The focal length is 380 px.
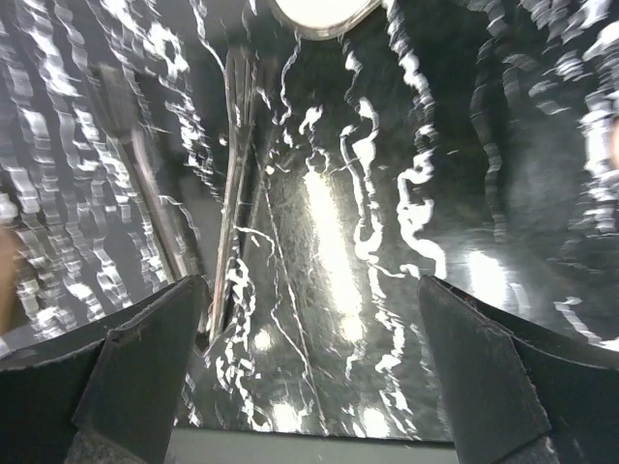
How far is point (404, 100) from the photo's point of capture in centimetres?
26.5

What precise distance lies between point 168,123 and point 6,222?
282mm

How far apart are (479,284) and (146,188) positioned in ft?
1.01

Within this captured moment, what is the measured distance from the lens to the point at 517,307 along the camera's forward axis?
274 millimetres

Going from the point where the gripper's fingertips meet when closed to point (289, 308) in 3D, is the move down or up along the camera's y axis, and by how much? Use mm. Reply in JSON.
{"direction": "down", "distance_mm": 46}

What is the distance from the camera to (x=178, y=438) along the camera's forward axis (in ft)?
1.45

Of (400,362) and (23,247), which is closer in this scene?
(400,362)

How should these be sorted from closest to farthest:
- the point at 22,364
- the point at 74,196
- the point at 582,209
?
1. the point at 22,364
2. the point at 582,209
3. the point at 74,196

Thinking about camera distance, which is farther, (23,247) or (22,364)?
(23,247)

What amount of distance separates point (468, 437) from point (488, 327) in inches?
1.41

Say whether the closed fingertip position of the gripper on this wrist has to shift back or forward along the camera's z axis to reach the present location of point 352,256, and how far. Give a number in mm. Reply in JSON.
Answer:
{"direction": "forward", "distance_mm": 160}

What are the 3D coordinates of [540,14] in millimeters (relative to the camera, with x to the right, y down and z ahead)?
(137, -134, 226)

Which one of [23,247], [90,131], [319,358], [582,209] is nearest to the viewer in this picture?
[582,209]

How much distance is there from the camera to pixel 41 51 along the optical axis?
367 millimetres

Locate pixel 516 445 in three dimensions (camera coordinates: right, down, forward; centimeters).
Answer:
(4.3, 4.4, 7.8)

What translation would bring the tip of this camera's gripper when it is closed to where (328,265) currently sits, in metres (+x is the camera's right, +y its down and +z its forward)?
(0.014, 0.005, 0.169)

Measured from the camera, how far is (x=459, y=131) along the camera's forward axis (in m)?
0.26

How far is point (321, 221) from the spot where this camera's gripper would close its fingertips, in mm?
164

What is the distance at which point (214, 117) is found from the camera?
1.050 ft

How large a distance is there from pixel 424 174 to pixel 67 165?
36.1cm

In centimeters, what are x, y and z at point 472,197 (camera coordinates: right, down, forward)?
(11.2, -2.7, 26.5)

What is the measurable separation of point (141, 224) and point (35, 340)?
274mm

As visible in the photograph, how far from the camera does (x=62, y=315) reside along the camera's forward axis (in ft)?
1.52

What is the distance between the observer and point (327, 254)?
316 mm

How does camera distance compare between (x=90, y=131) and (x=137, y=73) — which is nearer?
(x=137, y=73)

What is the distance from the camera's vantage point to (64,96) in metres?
0.37

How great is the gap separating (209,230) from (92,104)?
0.554 feet
